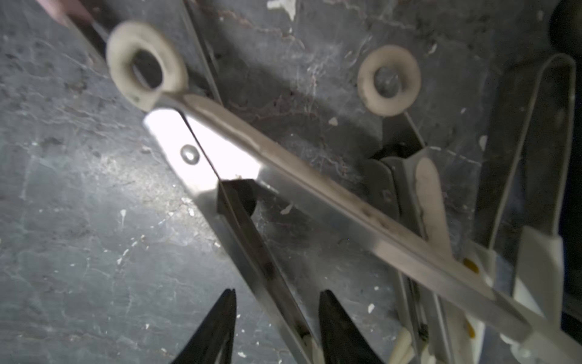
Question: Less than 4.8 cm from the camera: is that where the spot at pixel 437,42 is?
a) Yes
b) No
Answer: b)

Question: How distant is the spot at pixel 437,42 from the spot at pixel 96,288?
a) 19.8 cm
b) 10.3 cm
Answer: a)

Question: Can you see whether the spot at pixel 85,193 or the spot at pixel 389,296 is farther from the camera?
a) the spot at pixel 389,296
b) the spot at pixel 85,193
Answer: a)

